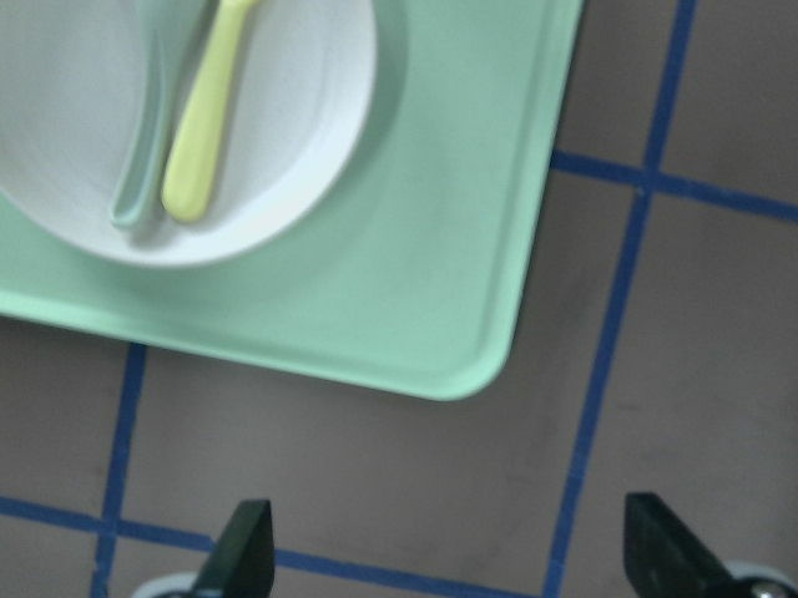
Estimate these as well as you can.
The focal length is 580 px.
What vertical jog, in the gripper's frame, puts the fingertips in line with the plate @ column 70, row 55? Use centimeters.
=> 16.4cm up
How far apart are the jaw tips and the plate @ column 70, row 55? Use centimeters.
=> 27.5cm
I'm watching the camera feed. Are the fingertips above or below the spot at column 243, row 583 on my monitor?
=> above
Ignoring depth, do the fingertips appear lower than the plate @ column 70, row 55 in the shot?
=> yes
